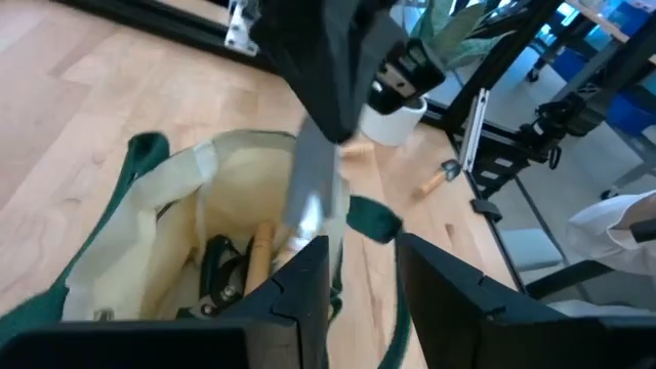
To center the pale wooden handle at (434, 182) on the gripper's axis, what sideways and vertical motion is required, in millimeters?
146 millimeters right; 110 millimeters down

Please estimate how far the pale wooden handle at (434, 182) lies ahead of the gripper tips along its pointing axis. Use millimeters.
about 382 millimeters

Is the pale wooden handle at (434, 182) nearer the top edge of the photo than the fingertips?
yes

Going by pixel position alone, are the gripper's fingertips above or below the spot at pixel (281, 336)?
above

